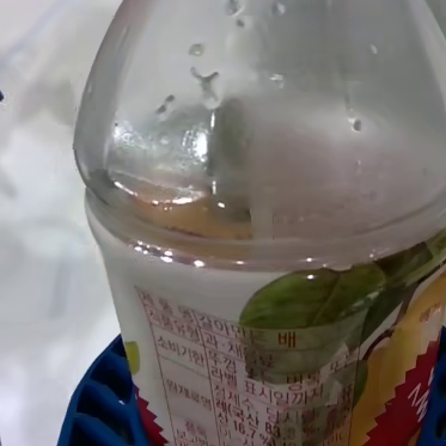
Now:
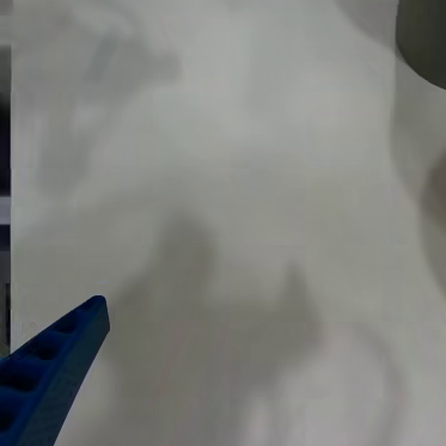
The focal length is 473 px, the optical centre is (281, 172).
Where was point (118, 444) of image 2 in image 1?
out of view
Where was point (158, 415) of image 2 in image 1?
out of view
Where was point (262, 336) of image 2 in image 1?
out of view
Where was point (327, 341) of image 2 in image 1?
out of view
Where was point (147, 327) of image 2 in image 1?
out of view
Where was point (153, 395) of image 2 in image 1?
out of view
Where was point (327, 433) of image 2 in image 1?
out of view
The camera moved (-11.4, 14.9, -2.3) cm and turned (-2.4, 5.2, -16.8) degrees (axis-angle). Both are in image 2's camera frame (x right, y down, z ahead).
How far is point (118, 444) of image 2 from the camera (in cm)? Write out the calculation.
In image 1: out of view, so can't triangulate
Estimated depth ≈ 37.1 cm
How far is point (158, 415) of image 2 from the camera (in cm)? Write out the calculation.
In image 1: out of view, so can't triangulate
Estimated depth ≈ 38.0 cm
